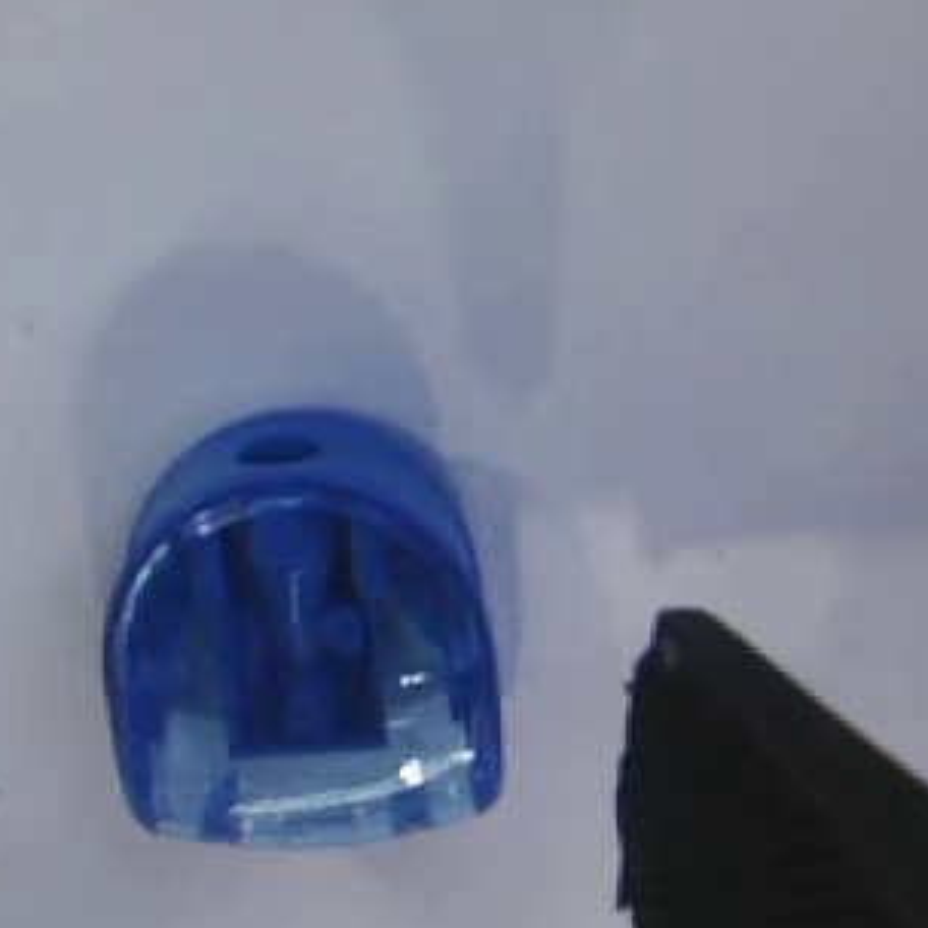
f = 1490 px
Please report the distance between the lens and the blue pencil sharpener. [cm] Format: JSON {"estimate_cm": 13.6}
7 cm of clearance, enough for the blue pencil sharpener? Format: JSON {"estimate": true}
